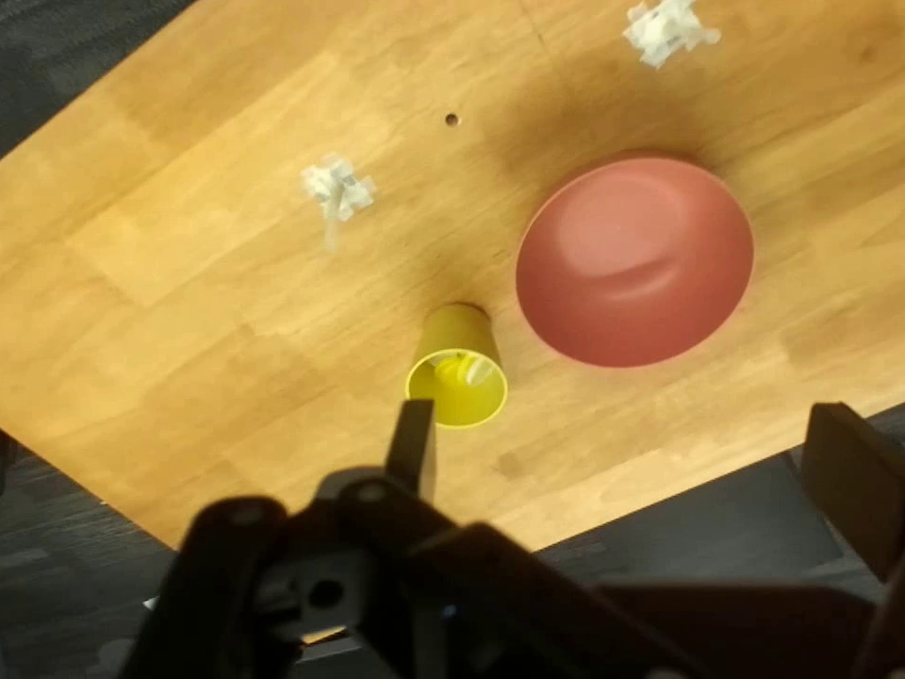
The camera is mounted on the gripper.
Looking at this photo, what's the depth of the yellow cup at (458, 329)?
A: 53 cm B: 14 cm C: 28 cm
Answer:
A
please estimate depth for the pink bowl at (636, 265)
A: 55 cm B: 90 cm
Answer:
A
need width of the pink bowl at (636, 265)
A: 17 cm B: 5 cm C: 11 cm D: 8 cm
Answer:
A
How far is the bench at (165, 235) from where the picture was taken?
A: 54 cm B: 94 cm
Answer:
A
